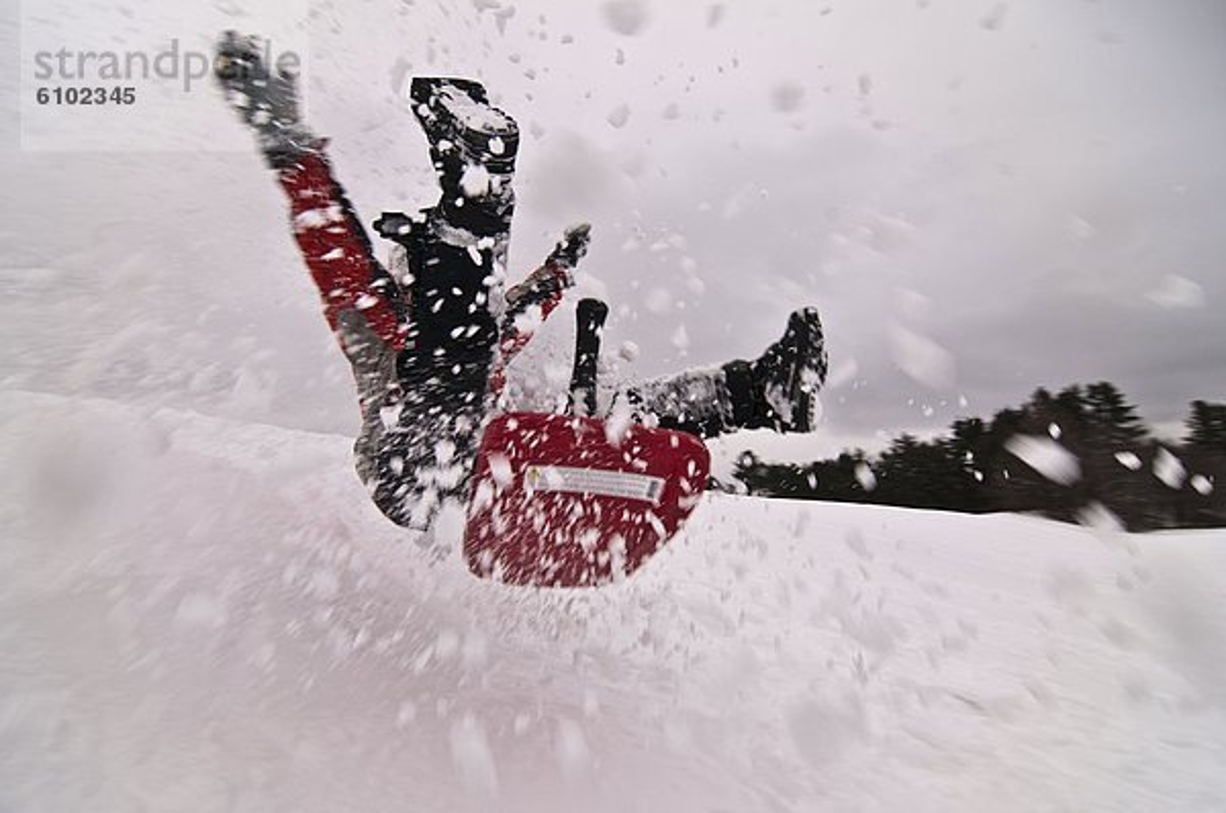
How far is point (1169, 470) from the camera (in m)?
1.964
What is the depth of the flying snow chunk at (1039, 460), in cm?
186.6
